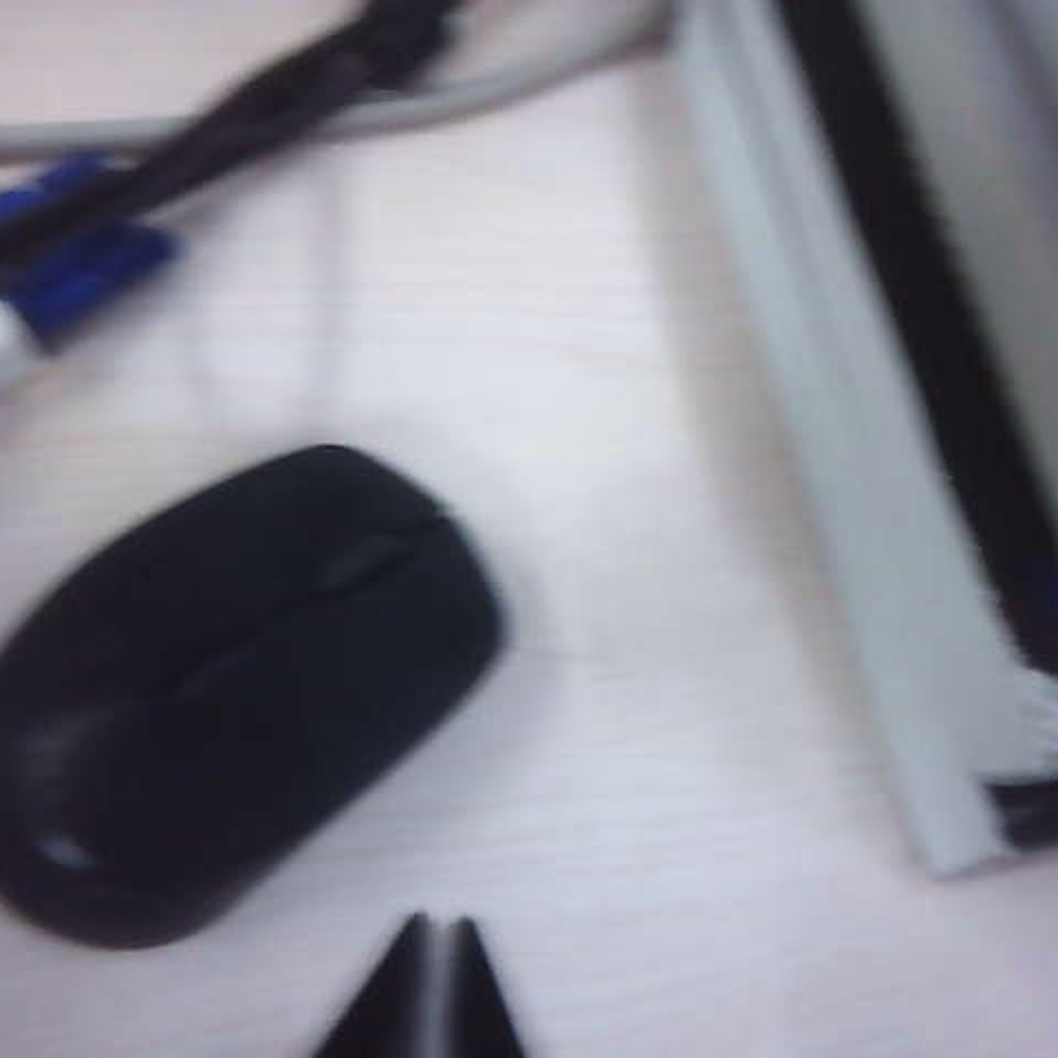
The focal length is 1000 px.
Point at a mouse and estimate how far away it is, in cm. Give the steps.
Location: (225, 684)
Opposite edges: (92, 554), (323, 824)
Apparent size = sqrt((323 - 92)^2 + (824 - 554)^2) = 355 px
Physical size: about 6.0 cm
Distance = focal length * physical size / apparent size = 1000 * 6.0 / 355 = 16.9 cm
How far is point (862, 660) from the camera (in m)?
0.21
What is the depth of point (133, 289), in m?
0.22
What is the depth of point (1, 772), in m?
0.15
